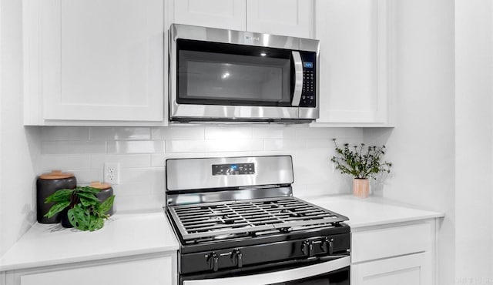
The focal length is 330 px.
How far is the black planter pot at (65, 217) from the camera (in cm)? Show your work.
Endpoints: (64, 209), (68, 228)
Actual size ≈ 8.7 cm
Size in the image = √((68 - 64)² + (228 - 209)²) = 19 px
Depth = focal length · actual size / size in the image = 330 · 8.7 / 19 = 151.1 cm
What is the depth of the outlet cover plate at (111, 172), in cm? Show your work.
Endpoints: (112, 162), (112, 184)
Actual size ≈ 11.7 cm
Size in the image = 184 - 162 = 22 px
Depth = focal length · actual size / size in the image = 330 · 11.7 / 22 = 175.5 cm
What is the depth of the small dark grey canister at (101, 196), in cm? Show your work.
Endpoints: (93, 181), (112, 214)
Actual size ≈ 18.7 cm
Size in the image = √((112 - 93)² + (214 - 181)²) = 38 px
Depth = focal length · actual size / size in the image = 330 · 18.7 / 38 = 162.4 cm
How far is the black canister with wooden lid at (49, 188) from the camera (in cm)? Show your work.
Endpoints: (55, 170), (55, 223)
Actual size ≈ 24.4 cm
Size in the image = 223 - 170 = 53 px
Depth = focal length · actual size / size in the image = 330 · 24.4 / 53 = 151.9 cm
